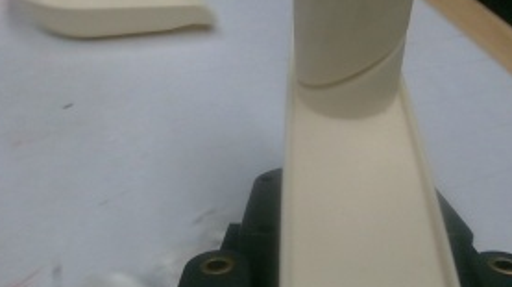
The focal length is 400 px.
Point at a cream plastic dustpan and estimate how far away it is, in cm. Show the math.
Location: (128, 12)
Edge pixels: (26, 3), (204, 3)
Apparent span = 204 − 26 = 178 px
Real span ≈ 10.1 cm
Distance = focal length × real span / apparent span = 400 × 10.1 / 178 = 22.7 cm
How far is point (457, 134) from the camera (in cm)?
22.7
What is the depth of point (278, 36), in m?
0.262
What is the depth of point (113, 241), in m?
0.151
